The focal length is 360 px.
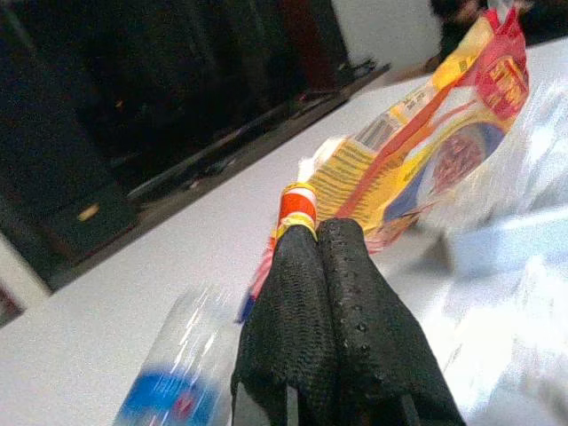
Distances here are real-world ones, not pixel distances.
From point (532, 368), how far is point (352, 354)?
0.14 m

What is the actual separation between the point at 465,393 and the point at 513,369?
0.076 ft

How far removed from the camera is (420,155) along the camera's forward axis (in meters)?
0.15

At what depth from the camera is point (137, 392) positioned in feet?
0.63

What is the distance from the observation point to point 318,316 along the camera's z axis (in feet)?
0.20

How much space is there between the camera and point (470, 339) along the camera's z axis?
17.5cm

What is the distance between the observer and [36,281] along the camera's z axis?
882 millimetres

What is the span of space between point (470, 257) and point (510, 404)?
0.299 ft

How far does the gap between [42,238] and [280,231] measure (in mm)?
1071

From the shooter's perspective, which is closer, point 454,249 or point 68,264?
point 454,249

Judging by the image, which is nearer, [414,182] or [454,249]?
[414,182]

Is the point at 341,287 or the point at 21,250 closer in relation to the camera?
the point at 341,287

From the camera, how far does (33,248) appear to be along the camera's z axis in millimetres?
931

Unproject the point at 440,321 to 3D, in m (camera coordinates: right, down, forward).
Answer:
(0.083, 0.059, 0.194)

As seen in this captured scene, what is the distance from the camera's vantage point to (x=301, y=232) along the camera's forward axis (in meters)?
0.09

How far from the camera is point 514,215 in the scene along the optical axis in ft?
0.69

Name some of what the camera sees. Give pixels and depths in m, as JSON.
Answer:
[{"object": "plastic bottle", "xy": [169, 390], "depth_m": 0.190}]

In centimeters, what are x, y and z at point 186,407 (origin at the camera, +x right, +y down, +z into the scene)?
(-5.4, 10.5, 19.2)
